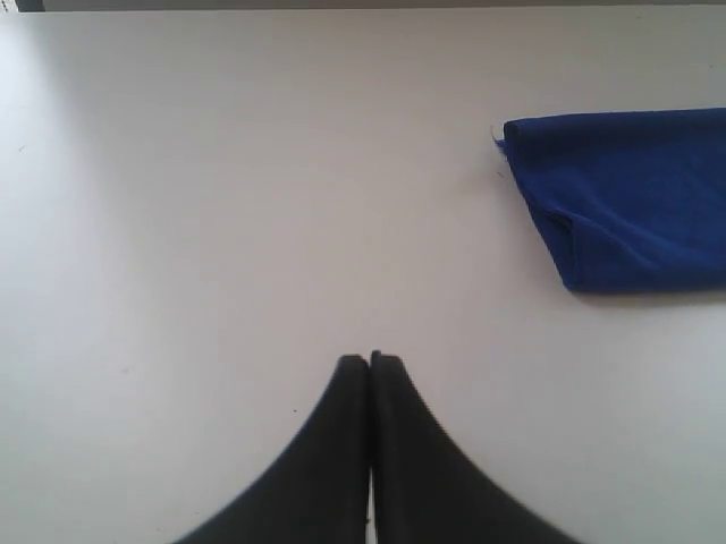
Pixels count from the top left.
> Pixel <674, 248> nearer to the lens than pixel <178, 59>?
Yes
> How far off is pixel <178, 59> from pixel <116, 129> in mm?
Straight line: 147mm.
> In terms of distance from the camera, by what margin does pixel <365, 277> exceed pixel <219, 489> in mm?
Depth difference is 95mm.
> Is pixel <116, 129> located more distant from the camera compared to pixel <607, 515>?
Yes
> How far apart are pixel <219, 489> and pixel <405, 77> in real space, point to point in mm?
Roughly 419mm.
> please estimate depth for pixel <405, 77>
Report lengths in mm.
It's 543mm away.
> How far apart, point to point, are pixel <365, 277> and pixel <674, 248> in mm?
approx 183mm
